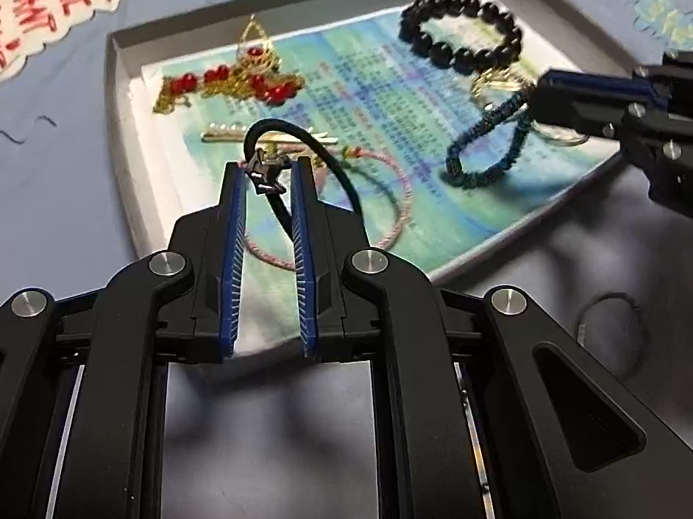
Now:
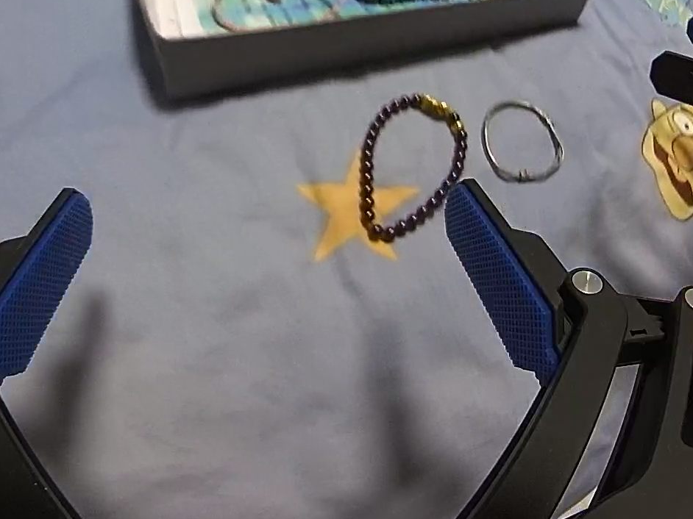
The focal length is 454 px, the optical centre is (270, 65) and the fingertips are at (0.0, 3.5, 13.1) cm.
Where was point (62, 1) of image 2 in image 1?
[32, 209]
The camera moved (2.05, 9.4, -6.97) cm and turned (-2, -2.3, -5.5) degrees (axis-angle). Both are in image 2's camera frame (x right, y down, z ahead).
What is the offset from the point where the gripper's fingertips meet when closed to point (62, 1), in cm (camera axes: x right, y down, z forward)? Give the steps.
In image 1: (32, 209)
Lens distortion: too large to triangulate
Depth ≈ 26.6 cm
Right of the camera ≈ -13.3 cm
Down from the camera ≈ -4.1 cm
From the fingertips = (right, down, depth) − fingertips = (-13.3, -4.1, 26.6) − (0.0, 3.5, 13.1) = (-13.3, -7.6, 13.5) cm
Would closing now pinch that exact spot? no
